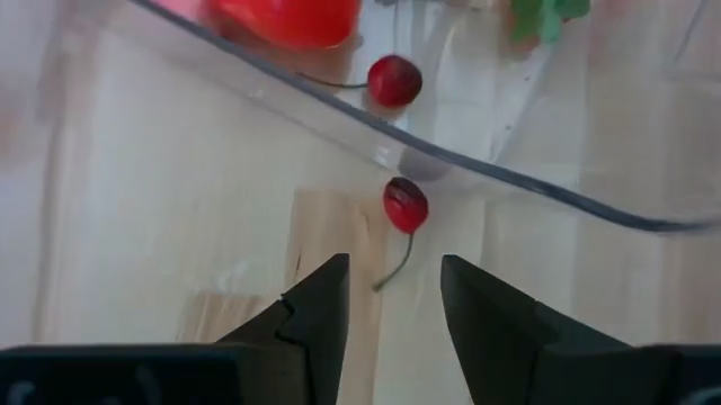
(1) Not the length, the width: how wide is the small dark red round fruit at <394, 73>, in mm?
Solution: About 25 millimeters across.
